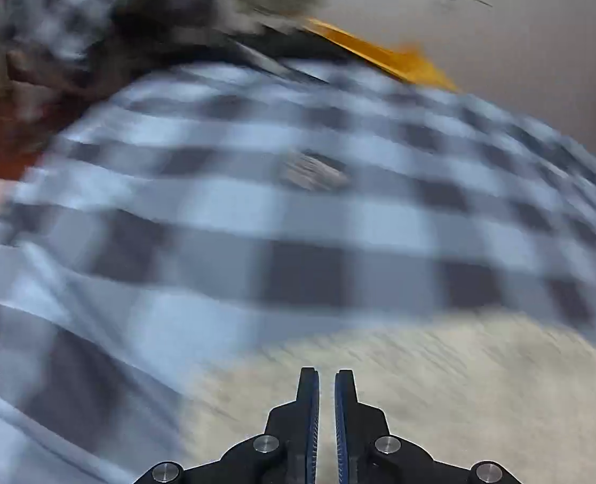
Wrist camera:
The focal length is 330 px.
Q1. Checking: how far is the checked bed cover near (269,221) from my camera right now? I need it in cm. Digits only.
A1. 31.3

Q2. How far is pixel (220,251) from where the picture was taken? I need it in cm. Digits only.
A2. 27.9

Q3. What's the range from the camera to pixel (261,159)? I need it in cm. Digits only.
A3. 39.2

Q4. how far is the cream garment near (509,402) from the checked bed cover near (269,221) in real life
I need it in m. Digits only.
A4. 0.263

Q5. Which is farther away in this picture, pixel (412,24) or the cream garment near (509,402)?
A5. pixel (412,24)

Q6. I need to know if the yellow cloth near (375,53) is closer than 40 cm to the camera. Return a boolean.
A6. False

